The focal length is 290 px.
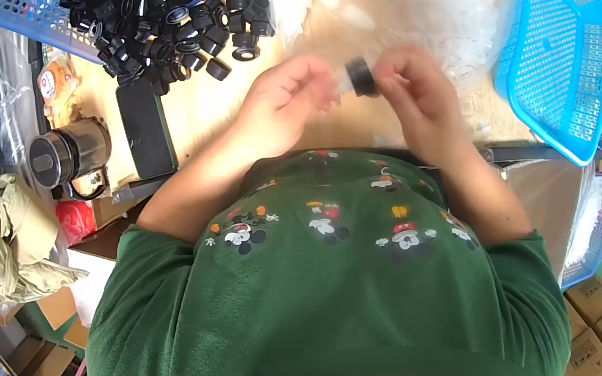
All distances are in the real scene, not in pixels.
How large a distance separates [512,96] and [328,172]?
277 millimetres

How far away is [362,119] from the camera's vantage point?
39.6 centimetres

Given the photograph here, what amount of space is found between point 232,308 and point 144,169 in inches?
13.28

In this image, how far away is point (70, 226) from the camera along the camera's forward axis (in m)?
0.465

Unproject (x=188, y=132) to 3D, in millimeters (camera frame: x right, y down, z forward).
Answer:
(-167, -83, 400)

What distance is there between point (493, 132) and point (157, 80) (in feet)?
1.744

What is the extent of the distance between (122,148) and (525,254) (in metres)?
0.599

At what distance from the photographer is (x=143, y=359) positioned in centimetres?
14.3

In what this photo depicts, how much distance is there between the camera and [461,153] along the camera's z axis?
0.232m

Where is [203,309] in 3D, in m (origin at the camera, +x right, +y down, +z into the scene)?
(-0.065, 0.083, 0.175)

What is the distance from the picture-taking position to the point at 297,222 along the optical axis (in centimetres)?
22.8

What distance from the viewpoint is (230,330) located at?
0.166 m

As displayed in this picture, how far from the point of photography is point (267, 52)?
0.363m

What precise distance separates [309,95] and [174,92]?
0.250 meters

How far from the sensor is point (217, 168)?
272 millimetres

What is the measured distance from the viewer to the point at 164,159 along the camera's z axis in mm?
406

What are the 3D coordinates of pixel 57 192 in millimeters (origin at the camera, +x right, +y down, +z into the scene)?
(-515, 10, 446)
